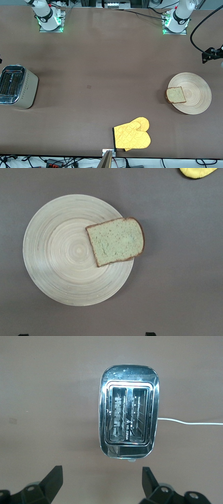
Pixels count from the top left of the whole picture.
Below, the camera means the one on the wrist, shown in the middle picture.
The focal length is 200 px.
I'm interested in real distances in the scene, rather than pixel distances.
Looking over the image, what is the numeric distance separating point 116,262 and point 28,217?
28.1 cm

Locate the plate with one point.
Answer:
[64, 250]

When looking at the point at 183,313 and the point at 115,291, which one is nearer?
the point at 115,291

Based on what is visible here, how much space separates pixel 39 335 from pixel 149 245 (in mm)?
433

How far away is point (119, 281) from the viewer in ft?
1.75

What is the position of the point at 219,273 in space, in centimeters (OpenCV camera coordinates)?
(30.4, 6.2, 56.2)

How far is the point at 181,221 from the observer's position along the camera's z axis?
55.1cm

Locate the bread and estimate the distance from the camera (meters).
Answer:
(116, 240), 0.506 meters

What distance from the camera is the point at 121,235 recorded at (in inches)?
19.71

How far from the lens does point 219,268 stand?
1.837 feet

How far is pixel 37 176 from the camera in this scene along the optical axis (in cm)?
53.7

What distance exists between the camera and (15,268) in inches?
22.15

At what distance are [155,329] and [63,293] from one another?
29.6cm

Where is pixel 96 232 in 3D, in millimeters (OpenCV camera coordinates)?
(-39, -51, 517)

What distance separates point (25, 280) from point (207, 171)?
58.4 cm

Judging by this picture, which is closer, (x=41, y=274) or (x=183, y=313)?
(x=41, y=274)

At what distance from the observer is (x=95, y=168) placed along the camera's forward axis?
53.8 cm

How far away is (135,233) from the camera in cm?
49.0

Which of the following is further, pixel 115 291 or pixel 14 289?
pixel 14 289
